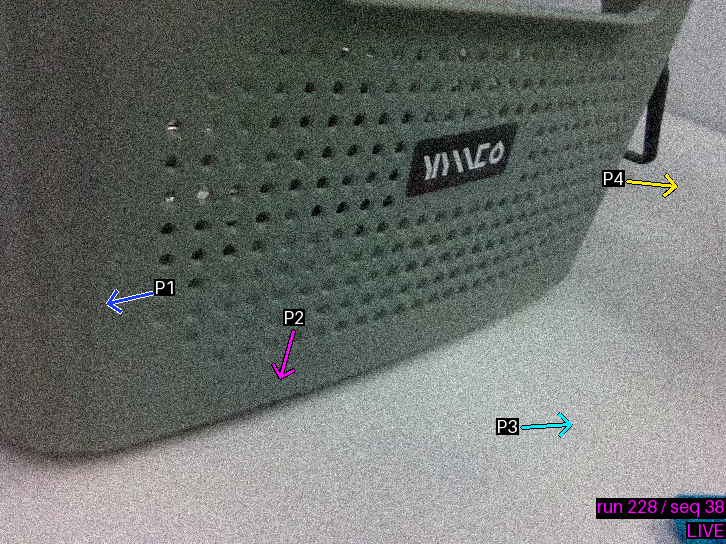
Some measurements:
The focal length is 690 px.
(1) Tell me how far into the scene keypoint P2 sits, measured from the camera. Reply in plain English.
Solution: That's 261 millimeters.
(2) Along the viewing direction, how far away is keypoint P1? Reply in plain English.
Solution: Maybe 198 millimeters.
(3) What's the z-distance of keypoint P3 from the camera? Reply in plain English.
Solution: The depth is 308 millimeters.
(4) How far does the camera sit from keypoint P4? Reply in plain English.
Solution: Roughly 646 millimeters from the viewpoint.
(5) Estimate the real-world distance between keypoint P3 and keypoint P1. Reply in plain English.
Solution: My estimate is 207 millimeters.
